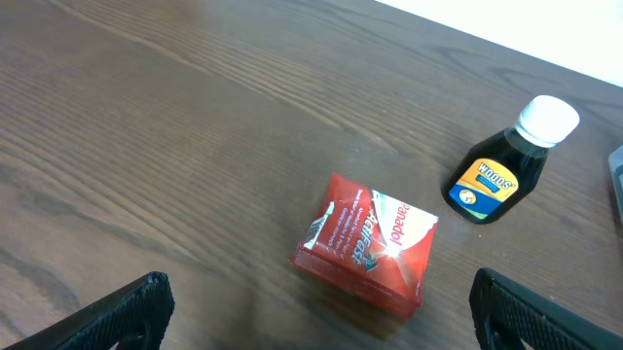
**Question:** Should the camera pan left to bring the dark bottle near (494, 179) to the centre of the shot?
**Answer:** no

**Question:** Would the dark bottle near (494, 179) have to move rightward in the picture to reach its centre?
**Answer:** no

